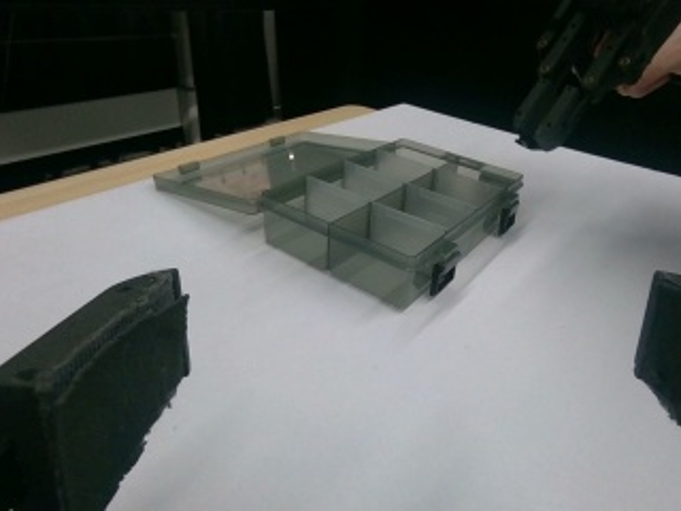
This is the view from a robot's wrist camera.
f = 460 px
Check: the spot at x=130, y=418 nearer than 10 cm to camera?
Yep
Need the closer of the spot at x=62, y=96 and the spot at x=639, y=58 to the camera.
The spot at x=639, y=58
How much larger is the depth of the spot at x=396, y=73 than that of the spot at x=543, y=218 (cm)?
81.7 cm
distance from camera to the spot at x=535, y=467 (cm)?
20.7 cm
